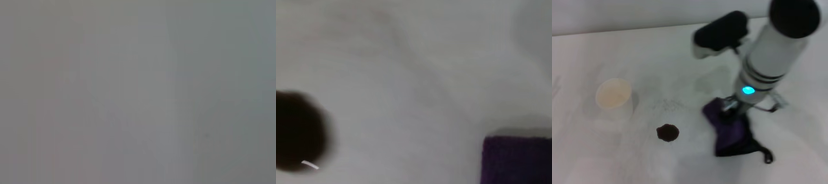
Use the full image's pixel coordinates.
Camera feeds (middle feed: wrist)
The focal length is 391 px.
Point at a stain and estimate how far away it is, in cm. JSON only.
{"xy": [288, 129], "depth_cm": 23.7}
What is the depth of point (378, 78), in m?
0.24
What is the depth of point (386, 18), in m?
0.24
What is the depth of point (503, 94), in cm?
24.1
